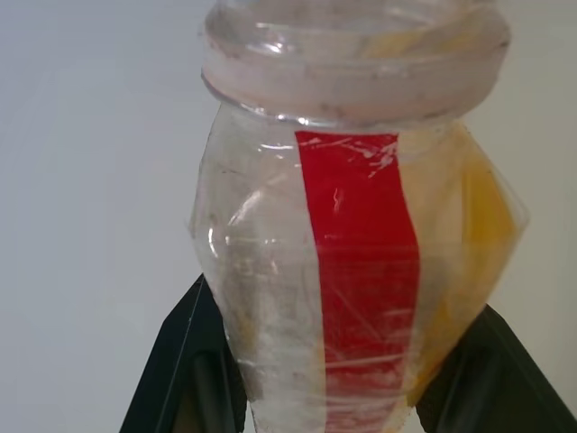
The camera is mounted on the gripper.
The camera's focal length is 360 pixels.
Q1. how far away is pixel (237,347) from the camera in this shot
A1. 6.6 cm.

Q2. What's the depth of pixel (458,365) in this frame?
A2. Somewhere near 6.7 cm.

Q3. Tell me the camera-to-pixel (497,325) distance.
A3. Roughly 6.7 cm.

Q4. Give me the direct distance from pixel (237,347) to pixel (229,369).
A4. They're about 0.5 cm apart.

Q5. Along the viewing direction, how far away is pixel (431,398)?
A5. It's about 7.2 cm away.

